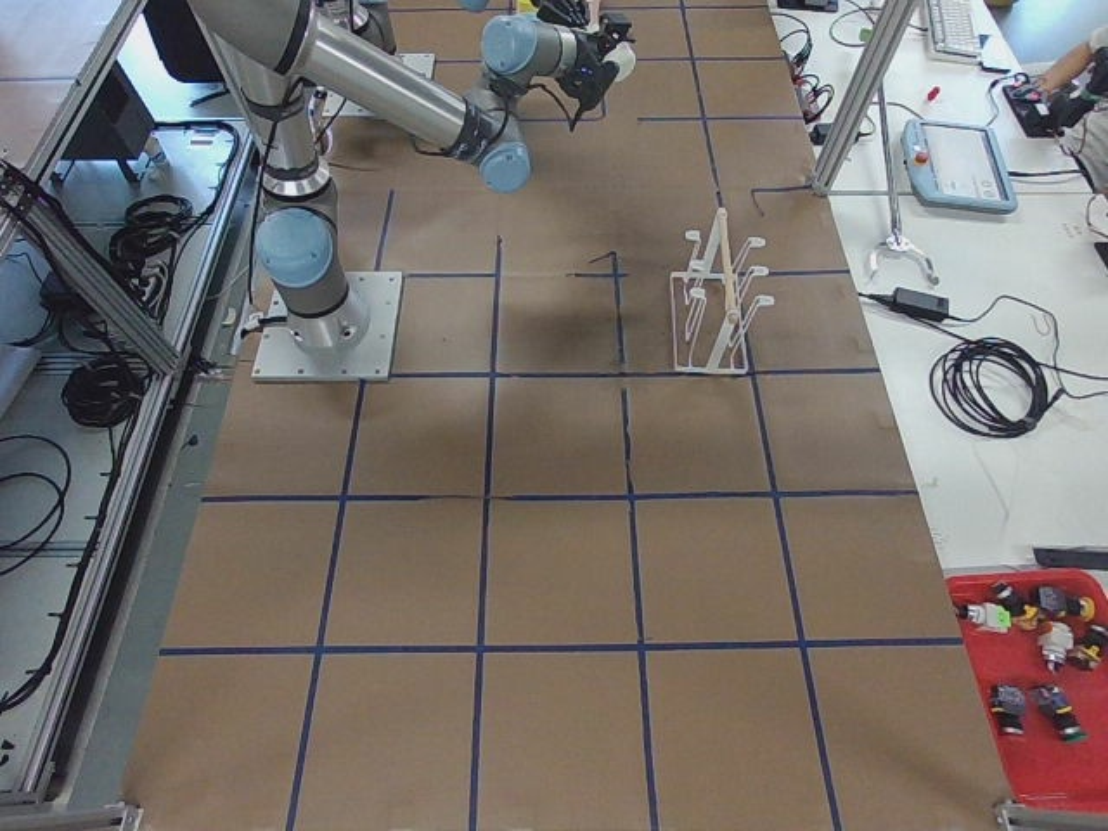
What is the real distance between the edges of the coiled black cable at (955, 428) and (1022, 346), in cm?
23.4
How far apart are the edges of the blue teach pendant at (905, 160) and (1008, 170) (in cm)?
23.9
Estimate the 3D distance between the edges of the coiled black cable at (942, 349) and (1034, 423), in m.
0.204
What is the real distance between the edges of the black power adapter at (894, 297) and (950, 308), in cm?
11.3
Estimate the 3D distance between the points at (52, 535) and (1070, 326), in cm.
248.5
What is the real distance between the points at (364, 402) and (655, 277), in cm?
61.9
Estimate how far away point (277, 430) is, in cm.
112.5
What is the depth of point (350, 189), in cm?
141.9
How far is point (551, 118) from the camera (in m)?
1.538
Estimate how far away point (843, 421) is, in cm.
112.3
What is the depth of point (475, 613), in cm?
97.0
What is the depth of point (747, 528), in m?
1.031
